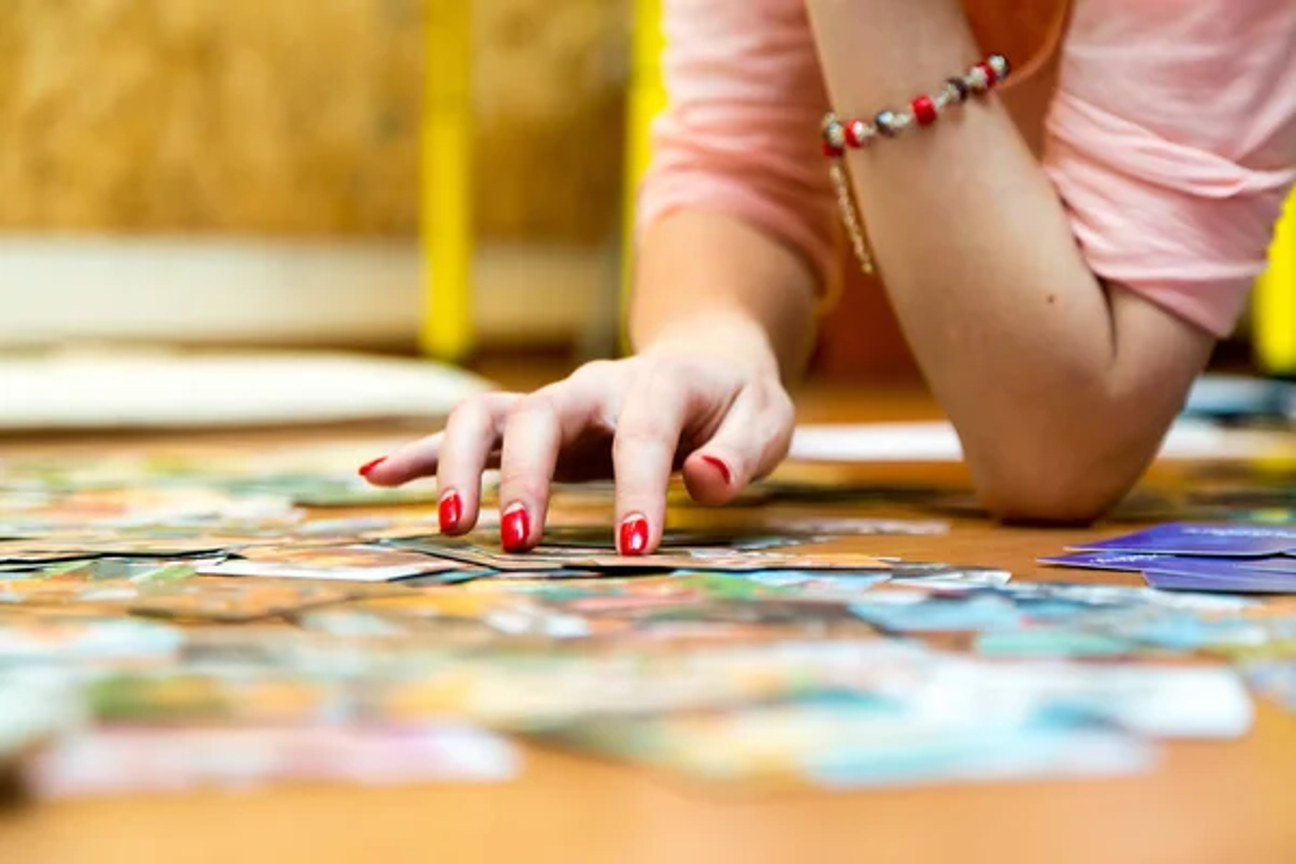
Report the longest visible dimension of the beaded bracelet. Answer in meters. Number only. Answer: 0.076
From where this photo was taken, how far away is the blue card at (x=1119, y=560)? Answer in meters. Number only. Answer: 0.834
